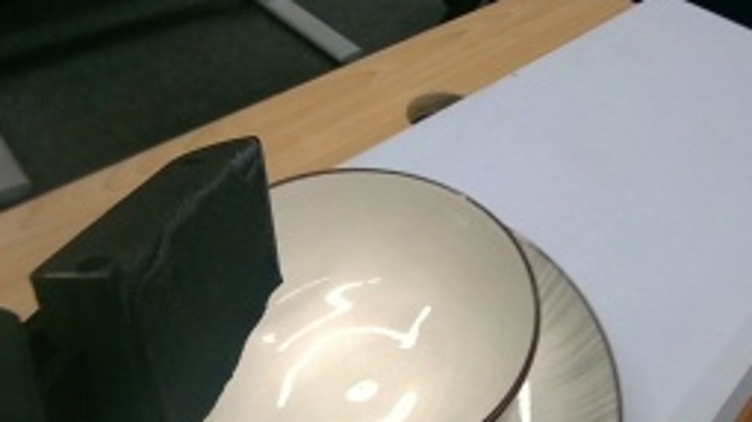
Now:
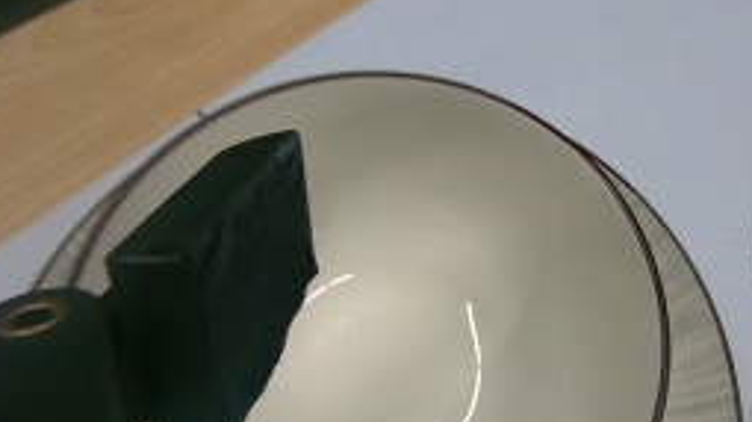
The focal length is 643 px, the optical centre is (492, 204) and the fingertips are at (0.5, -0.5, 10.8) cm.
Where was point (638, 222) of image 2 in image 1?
[526, 257]
